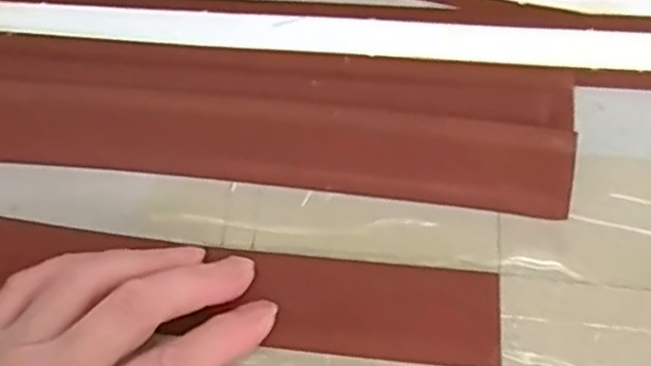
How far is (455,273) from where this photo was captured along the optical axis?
0.28 meters

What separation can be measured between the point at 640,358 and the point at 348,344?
111 millimetres

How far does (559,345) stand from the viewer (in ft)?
0.91

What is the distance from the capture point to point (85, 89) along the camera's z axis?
0.990 ft

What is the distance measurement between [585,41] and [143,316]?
0.736ft

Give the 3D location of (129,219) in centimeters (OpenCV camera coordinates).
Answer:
(-8.4, 1.4, 29.2)

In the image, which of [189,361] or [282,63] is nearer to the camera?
[189,361]

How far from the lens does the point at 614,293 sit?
0.28 metres

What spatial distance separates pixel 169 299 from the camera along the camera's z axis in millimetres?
252

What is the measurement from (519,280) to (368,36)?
0.12m

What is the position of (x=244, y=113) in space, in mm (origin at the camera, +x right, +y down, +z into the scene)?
(-35, -31, 294)

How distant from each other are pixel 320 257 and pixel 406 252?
35 mm

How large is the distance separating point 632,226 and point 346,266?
0.389 feet

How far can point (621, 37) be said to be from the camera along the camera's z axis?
0.31m

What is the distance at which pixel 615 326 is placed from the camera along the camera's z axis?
27.9 centimetres

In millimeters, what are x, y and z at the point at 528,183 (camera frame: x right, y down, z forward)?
(83, -1, 285)

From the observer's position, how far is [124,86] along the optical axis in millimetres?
302

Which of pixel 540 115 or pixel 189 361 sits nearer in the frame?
pixel 189 361

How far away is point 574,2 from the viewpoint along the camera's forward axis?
0.32 m

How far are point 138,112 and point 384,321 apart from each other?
0.14 metres
